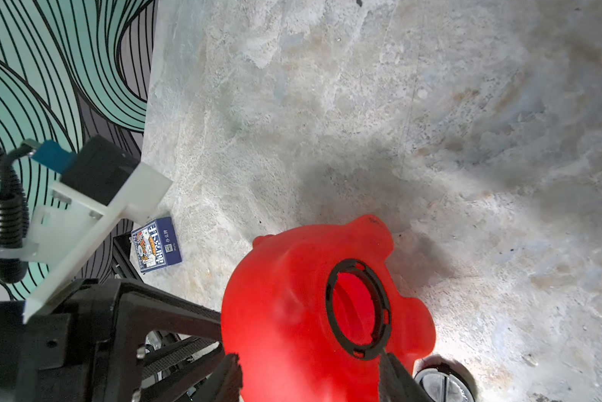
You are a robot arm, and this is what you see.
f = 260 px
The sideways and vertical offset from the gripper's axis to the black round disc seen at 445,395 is 9.0 centimeters to the right and 7.9 centimeters down.
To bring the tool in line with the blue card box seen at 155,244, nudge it left.
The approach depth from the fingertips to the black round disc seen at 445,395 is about 3.9 centimeters.
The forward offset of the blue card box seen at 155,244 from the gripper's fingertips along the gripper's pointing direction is 23.2 centimeters.
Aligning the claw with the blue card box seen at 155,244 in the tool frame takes 20.2 centimeters to the left and 9.3 centimeters down.
